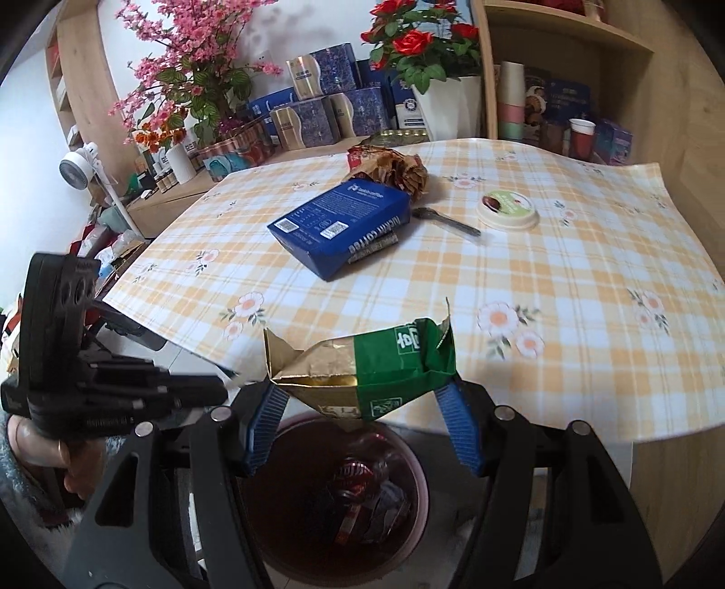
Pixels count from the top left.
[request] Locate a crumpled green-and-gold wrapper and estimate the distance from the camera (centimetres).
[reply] (363, 363), 9.6 cm
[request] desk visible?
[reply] Yes.
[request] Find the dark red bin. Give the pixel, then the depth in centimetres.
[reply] (345, 494), 41.2 cm
